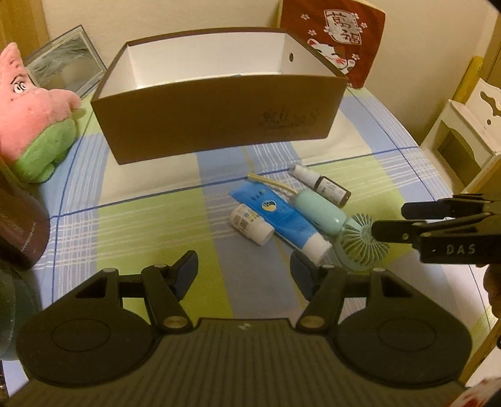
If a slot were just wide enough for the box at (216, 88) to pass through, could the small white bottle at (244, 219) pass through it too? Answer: Yes.
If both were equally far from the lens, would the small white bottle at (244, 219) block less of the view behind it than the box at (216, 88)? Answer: Yes.
